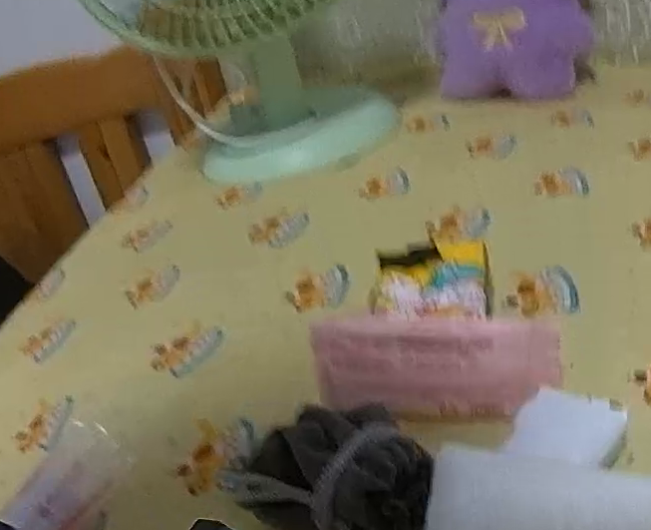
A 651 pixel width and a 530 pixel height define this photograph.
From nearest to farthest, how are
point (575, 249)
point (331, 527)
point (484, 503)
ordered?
point (484, 503), point (331, 527), point (575, 249)

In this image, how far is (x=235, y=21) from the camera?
390mm

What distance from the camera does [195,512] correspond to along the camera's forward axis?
0.223 metres

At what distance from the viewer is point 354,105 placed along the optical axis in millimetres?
516

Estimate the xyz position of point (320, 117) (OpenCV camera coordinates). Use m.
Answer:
(-0.008, -0.123, 0.506)

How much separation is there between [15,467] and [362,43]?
532mm

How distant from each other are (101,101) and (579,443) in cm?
73.2

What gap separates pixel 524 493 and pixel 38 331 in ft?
1.105

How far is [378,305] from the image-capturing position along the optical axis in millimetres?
263

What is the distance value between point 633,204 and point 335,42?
0.421 m

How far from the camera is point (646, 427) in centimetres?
19.7

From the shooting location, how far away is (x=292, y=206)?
1.394ft

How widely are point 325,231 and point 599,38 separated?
1.245ft

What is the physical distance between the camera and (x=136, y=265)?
41.2 centimetres

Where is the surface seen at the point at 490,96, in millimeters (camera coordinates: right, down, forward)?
(140, -153, 520)

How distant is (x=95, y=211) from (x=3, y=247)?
22.9 cm

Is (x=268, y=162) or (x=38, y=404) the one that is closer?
(x=38, y=404)

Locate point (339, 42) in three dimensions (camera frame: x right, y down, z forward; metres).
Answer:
(0.005, -0.244, 0.649)

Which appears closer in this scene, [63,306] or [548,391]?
[548,391]

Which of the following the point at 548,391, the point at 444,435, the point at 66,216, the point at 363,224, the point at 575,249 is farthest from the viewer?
the point at 66,216

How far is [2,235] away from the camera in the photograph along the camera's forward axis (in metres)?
0.945

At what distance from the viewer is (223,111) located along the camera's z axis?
2.196 ft

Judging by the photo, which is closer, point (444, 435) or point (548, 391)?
point (548, 391)
